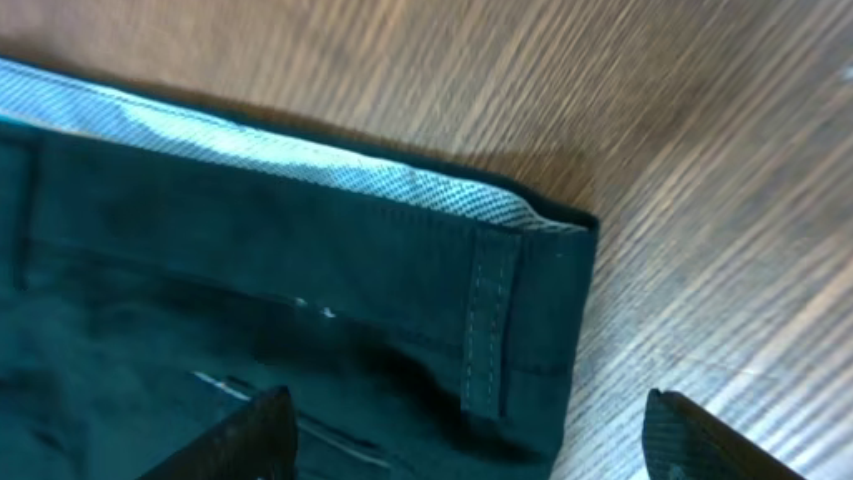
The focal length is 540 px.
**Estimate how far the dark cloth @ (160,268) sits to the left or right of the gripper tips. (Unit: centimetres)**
9.7 cm to the left

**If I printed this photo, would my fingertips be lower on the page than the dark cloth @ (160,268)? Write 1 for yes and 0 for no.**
1

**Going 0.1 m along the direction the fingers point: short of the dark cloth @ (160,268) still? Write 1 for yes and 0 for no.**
0

